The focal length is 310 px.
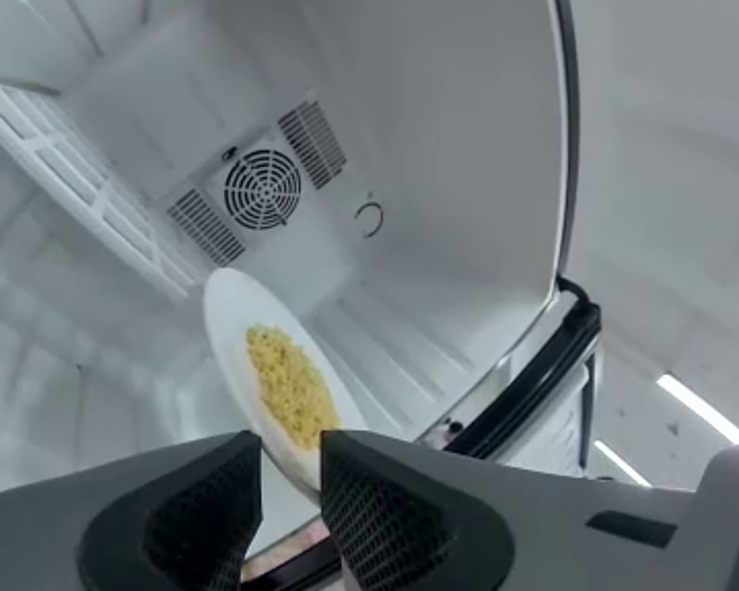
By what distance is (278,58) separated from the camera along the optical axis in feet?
0.745

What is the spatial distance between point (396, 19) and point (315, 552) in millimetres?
446

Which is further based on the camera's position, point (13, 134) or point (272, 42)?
point (272, 42)

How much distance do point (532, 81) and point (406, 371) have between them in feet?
0.863

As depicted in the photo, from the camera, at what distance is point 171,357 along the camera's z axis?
0.311 meters

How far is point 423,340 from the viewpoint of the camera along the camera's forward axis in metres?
0.334

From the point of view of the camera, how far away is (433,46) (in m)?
0.188

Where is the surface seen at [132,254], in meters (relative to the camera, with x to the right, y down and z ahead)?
(-0.091, -0.016, 0.097)

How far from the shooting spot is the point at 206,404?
35.5 centimetres

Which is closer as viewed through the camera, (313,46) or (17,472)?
(17,472)

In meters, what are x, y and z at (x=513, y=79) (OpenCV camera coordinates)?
(0.098, -0.132, 0.173)

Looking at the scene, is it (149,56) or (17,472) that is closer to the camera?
(17,472)

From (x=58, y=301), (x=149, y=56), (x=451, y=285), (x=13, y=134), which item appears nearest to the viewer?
(x=13, y=134)

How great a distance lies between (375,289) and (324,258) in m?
0.075

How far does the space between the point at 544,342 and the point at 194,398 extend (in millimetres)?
412

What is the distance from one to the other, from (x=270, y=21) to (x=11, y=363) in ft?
1.176

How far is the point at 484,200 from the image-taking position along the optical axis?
0.284 metres

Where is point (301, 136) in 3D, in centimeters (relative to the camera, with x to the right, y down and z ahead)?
(-6.1, -15.8, 28.1)

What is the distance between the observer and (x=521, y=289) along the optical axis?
323 millimetres

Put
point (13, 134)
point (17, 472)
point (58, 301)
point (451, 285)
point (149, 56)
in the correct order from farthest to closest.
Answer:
point (451, 285) > point (58, 301) > point (149, 56) > point (17, 472) > point (13, 134)

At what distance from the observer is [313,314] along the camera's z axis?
0.399m

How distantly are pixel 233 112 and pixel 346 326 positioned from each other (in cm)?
26.2

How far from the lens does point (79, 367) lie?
0.669 feet
